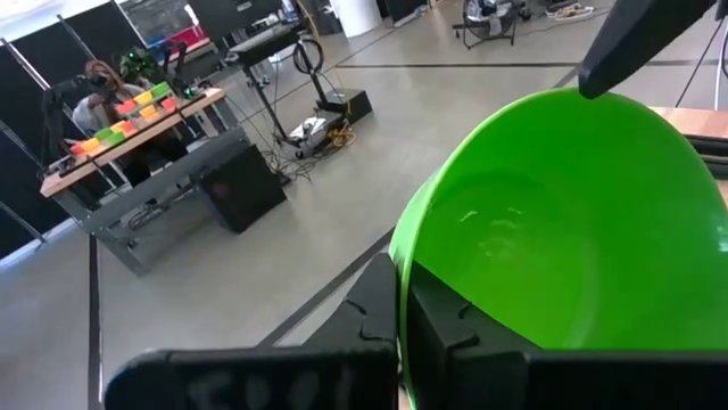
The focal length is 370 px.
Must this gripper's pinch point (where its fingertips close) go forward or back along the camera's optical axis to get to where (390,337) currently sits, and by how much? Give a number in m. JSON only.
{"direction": "back", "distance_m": 0.048}

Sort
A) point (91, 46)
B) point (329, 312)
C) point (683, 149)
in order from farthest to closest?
point (91, 46) → point (329, 312) → point (683, 149)

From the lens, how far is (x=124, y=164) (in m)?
2.621

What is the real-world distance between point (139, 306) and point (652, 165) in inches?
113.84

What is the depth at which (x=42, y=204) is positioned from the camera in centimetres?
411.4

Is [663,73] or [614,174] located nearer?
[614,174]

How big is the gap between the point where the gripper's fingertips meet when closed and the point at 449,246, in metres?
0.040

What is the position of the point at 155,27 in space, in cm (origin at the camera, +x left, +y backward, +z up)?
(216.3, -372.4, 184.5)

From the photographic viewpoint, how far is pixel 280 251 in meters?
2.337

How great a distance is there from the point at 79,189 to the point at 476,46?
155.77 inches

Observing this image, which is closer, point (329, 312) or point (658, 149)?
point (658, 149)

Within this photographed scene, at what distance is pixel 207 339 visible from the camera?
1936 millimetres

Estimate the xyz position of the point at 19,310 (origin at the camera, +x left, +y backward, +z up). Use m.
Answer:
(2.918, -3.068, -0.853)

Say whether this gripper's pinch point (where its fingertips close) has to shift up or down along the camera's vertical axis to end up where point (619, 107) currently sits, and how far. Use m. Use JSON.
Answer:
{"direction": "up", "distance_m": 0.052}

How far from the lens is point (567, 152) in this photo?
0.443 ft

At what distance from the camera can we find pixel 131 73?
2.440 metres

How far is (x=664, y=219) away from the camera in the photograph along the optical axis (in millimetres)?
133

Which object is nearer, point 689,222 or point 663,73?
point 689,222

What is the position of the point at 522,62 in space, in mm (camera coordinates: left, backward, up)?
(-1393, -3277, 1311)

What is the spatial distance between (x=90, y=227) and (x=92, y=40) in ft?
6.651

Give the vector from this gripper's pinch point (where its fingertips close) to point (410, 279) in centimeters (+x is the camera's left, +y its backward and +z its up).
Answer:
(0.0, 2.0, 0.2)

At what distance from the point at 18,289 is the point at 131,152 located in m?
2.160

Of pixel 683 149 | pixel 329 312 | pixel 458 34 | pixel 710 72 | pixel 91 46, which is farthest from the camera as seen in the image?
pixel 458 34

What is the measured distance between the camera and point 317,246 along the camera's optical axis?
2238mm

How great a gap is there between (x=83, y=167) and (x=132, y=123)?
1.366ft

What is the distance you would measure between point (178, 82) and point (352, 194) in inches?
54.24

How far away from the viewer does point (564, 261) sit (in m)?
0.150
